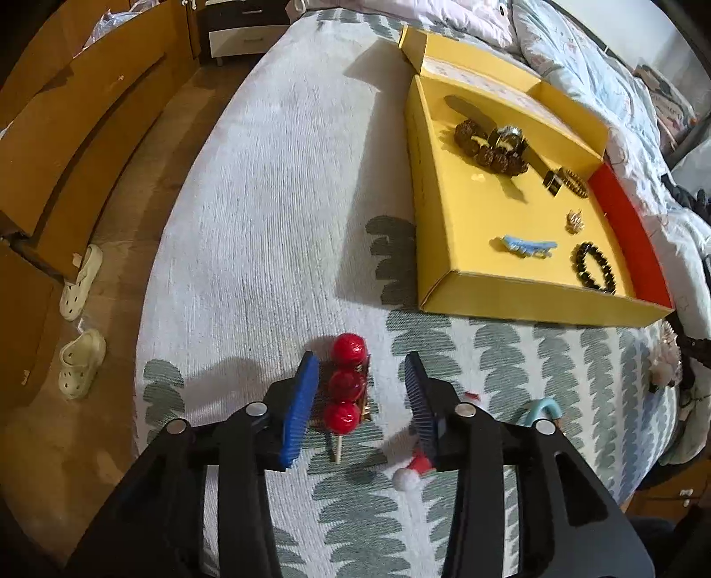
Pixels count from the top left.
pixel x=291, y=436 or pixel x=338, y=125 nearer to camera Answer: pixel x=291, y=436
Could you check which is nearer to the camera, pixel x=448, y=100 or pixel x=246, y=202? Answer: pixel x=246, y=202
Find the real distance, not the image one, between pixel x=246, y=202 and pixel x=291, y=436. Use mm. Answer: ~172 mm
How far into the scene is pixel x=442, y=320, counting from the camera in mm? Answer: ~177 mm
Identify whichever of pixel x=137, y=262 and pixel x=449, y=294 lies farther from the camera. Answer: pixel x=137, y=262
